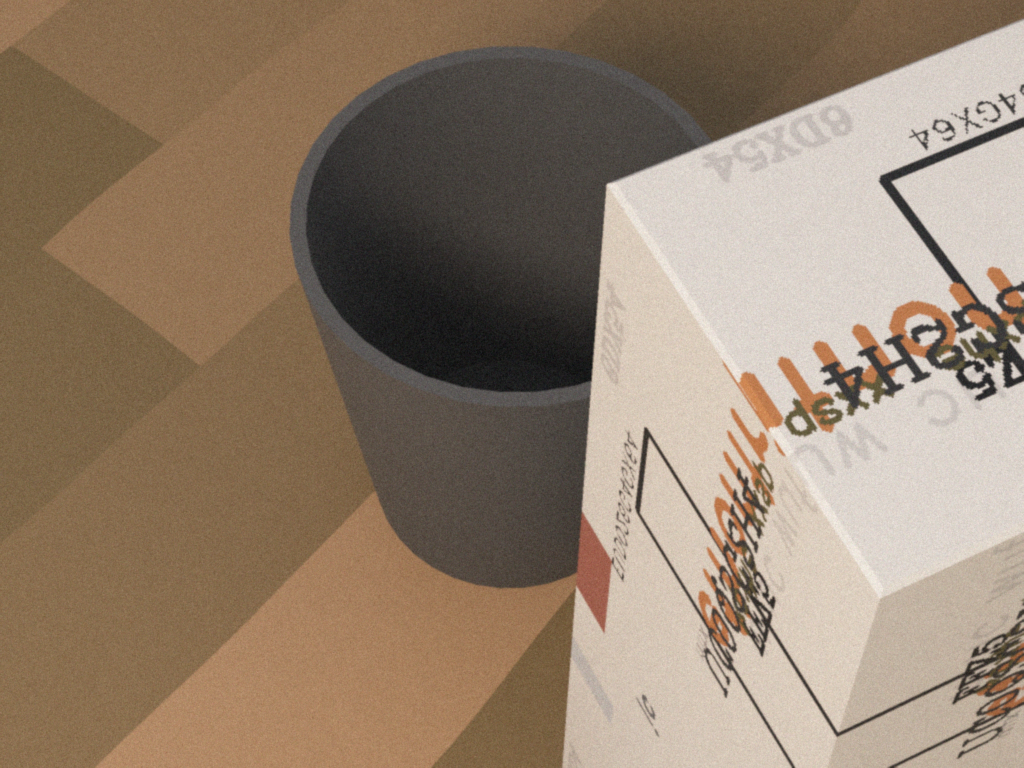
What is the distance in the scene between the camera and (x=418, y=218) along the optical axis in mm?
472

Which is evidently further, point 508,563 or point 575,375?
point 575,375

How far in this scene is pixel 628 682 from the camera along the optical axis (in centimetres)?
38.8

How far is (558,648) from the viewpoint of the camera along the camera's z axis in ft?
1.574

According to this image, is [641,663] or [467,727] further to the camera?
[467,727]

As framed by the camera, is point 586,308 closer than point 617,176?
No

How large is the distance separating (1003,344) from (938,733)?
0.206 ft

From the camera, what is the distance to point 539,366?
51.3 centimetres

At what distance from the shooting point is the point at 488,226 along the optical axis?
482 millimetres

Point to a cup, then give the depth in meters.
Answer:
(474, 289), 0.495 meters

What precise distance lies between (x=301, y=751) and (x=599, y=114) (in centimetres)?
14.0

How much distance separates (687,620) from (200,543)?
17.5cm

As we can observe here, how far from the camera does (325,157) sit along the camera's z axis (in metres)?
0.435

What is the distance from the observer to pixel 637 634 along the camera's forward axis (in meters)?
0.371

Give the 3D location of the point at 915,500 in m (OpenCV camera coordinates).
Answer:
(0.048, 0.014, 0.276)

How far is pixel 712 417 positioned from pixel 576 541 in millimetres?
175

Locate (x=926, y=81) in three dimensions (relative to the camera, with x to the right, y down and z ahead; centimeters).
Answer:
(5.5, -4.0, 31.1)

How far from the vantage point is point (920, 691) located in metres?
0.303
